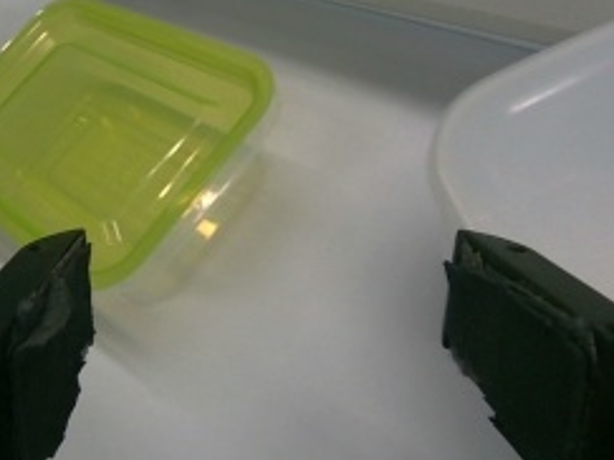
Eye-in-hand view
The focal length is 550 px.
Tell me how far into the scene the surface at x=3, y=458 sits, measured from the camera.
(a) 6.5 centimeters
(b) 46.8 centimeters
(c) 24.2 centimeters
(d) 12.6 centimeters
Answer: a
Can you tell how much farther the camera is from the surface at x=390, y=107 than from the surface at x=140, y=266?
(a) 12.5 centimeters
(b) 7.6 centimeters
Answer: b
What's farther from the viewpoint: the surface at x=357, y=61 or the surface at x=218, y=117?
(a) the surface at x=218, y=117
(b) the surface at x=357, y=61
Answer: b
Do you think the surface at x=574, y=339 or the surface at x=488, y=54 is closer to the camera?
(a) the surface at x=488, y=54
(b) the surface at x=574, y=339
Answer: b
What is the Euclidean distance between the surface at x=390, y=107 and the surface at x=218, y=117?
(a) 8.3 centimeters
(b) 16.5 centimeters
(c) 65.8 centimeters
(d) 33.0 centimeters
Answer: a
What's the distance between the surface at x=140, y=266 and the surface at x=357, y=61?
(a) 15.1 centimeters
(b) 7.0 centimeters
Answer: a
